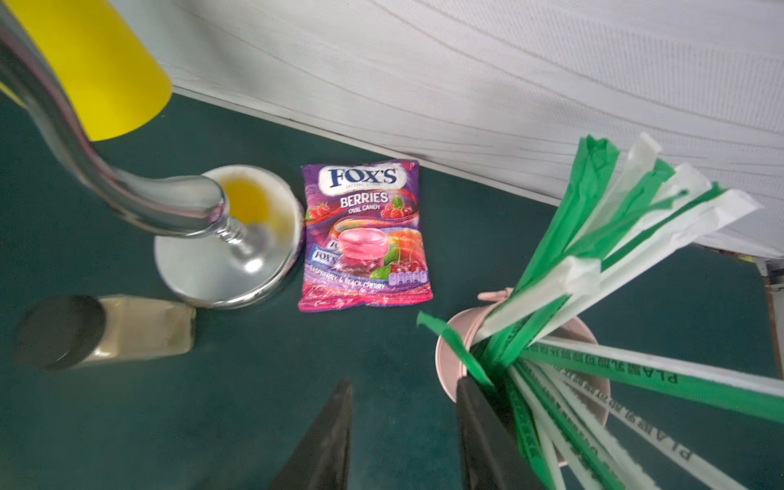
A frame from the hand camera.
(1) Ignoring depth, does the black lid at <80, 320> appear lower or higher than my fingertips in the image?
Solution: higher
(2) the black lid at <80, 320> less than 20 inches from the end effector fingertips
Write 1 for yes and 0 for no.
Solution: 1
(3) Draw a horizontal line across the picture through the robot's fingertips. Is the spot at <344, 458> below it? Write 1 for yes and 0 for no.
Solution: 1
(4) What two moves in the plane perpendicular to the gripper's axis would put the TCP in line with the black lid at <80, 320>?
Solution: left by 8.2 inches, down by 1.4 inches
